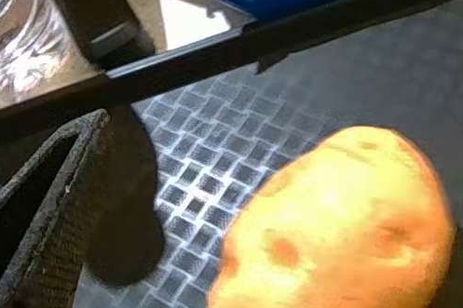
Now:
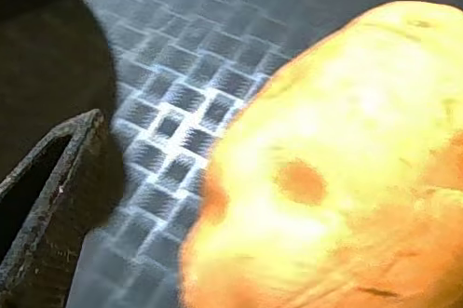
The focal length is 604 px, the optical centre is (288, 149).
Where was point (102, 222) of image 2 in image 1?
[147, 275]
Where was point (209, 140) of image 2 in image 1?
[225, 216]
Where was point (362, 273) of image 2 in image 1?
out of view
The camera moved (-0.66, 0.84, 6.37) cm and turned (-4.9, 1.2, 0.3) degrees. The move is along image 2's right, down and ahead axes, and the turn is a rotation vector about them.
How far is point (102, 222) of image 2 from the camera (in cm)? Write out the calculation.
Match in image 1: (147, 275)
Lens distortion: small
Corrected for the turn = (147, 275) rotated by (4.9, -1.2, -0.3) degrees = (136, 223)
Parallax in x = 136 − 102 = 34 px
Pixels from centre = 136 − 288 = -152 px
Depth = (focal length × move right − pixels from centre × move ahead) ÷ parallax = (604 × (-0.66) − (-152) × 6.37) ÷ 34 = (-398.64 − (-968.24)) ÷ 34 = 569.6 ÷ 34 = 16.8 cm
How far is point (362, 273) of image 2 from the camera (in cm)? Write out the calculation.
Match in image 1: out of view, so can't triangulate
Estimated depth ≈ 10.0 cm
